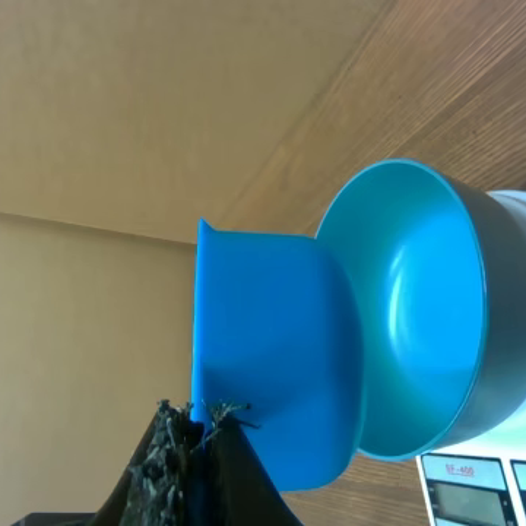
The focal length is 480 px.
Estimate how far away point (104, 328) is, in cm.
96.2
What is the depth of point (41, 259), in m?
0.955
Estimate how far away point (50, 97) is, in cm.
60.2
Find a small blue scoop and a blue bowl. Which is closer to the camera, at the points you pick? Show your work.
Small blue scoop: pixel (278, 355), depth ≈ 10.0 cm
Blue bowl: pixel (427, 243), depth ≈ 30.8 cm
Compare the depths: 10.0 < 30.8
Closer: small blue scoop
